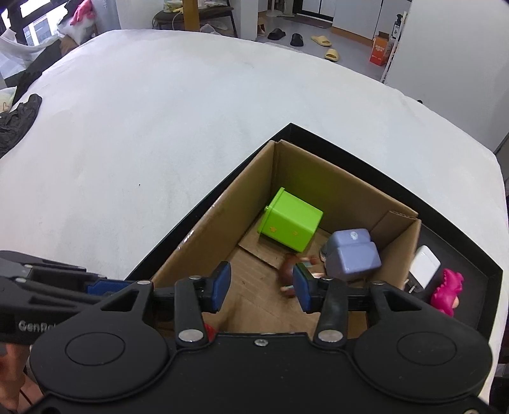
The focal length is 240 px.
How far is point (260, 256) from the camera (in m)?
0.254
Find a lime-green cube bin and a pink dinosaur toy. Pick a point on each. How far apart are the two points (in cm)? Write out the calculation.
Lime-green cube bin: pixel (289, 223), depth: about 22.3 cm
Pink dinosaur toy: pixel (447, 291), depth: about 21.1 cm
Offset across the image: about 21.8 cm
Depth offset = 22.3 - 21.1 = 1.2 cm
Total distance = sqrt(offset across the image^2 + depth offset^2) = sqrt(21.8^2 + 1.2^2) = 21.8 cm
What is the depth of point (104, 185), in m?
0.306
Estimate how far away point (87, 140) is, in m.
0.361
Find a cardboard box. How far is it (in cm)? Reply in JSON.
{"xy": [347, 188], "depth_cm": 20.7}
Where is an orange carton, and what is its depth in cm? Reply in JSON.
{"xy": [380, 48], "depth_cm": 151.0}
